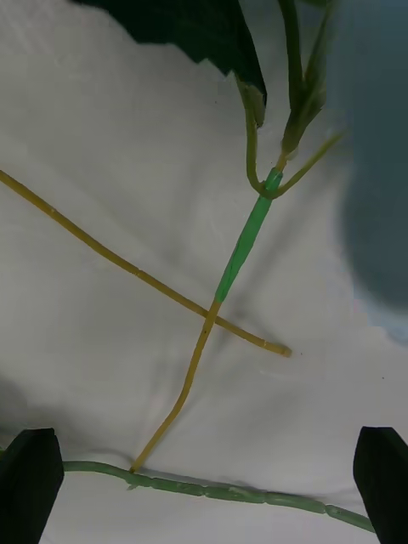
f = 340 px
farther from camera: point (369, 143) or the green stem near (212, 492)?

the green stem near (212, 492)

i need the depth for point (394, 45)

3.6 inches

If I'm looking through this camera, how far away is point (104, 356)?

5.9 inches

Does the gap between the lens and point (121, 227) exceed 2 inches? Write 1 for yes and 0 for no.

1

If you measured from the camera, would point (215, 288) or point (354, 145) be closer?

point (354, 145)

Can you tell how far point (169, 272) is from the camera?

5.1 inches

